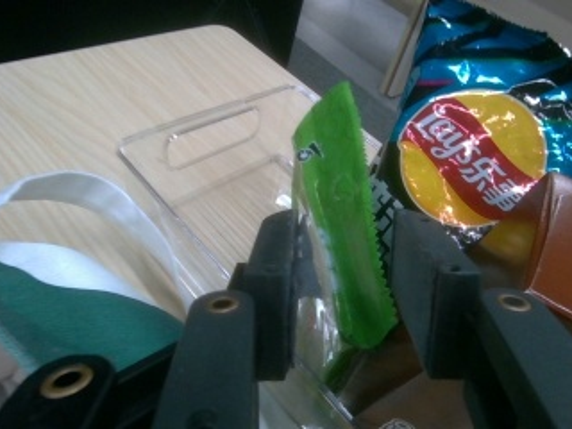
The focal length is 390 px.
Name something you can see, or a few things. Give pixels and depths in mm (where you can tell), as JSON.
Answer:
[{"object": "blue chips bag", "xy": [488, 134], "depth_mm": 151}, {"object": "green seaweed packet", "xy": [338, 179], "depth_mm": 138}, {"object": "clear plastic bin", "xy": [210, 151]}, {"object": "white tote bag", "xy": [42, 276]}]

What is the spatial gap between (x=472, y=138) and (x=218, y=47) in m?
0.399

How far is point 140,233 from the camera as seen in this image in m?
0.248

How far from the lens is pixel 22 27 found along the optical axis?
3.435 ft

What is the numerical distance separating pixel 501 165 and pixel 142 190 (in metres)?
0.190

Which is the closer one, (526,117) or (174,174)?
(526,117)

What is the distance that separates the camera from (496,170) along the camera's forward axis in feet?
0.491

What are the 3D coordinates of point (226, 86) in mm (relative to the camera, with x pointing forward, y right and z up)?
(429, -65, 140)

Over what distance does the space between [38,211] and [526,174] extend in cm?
30.9

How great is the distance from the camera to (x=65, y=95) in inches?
14.76

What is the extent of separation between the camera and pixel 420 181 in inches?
6.56

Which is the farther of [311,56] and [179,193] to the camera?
[311,56]

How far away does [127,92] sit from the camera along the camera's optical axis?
39.4cm

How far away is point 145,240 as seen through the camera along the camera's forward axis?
250 mm

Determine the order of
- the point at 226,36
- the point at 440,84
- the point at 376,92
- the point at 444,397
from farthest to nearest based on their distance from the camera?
1. the point at 376,92
2. the point at 226,36
3. the point at 440,84
4. the point at 444,397

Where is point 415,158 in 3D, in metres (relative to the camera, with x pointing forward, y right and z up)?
(0.168, 0.057, 0.025)

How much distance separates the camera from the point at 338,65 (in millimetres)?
1760

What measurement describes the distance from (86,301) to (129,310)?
0.016 meters
